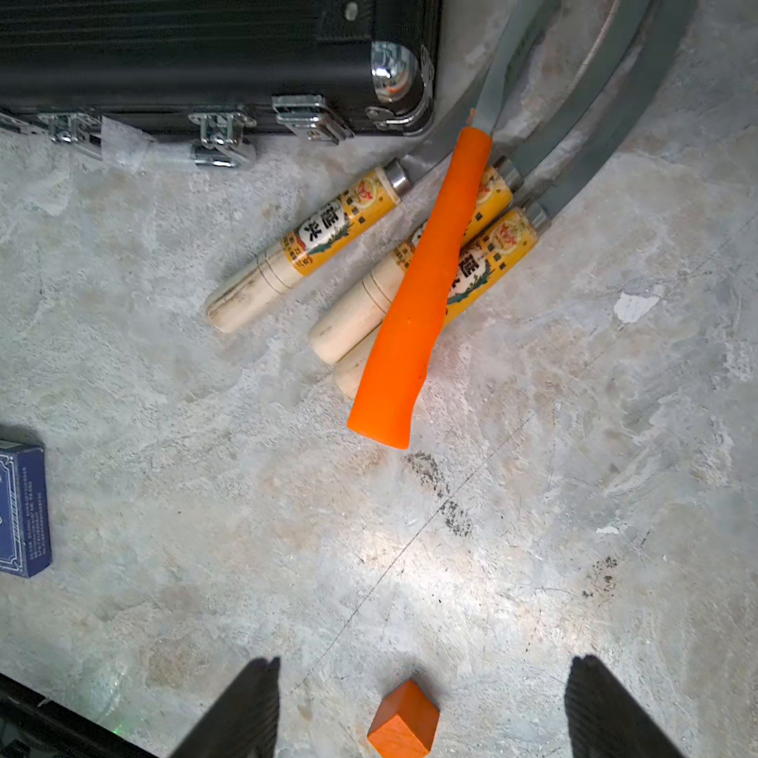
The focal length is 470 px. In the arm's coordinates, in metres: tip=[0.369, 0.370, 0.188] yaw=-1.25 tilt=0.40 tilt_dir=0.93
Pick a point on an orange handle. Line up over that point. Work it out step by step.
Orange handle: at (412, 324)
Where the gripper would land: (492, 463)
Gap right in the picture ~ -0.036 m
Gap up in the picture ~ 0.072 m
Picture right, in the arm's axes = (cos(yaw), sin(yaw)) = (cos(-1.25), sin(-1.25)) = (0.315, -0.949)
Picture up, in the arm's axes = (-sin(yaw), cos(yaw)) = (0.949, 0.315)
Move = gap right * picture right + gap up * picture up = -0.036 * (0.315, -0.949) + 0.072 * (0.949, 0.315) = (0.057, 0.057) m
Target = tip + move = (0.369, 0.370) + (0.057, 0.057) = (0.426, 0.427) m
Distance to move = sqrt(0.057**2 + 0.057**2) = 0.081 m
Lined up before moving (within 0.02 m)? 0.081 >= 0.02, so no
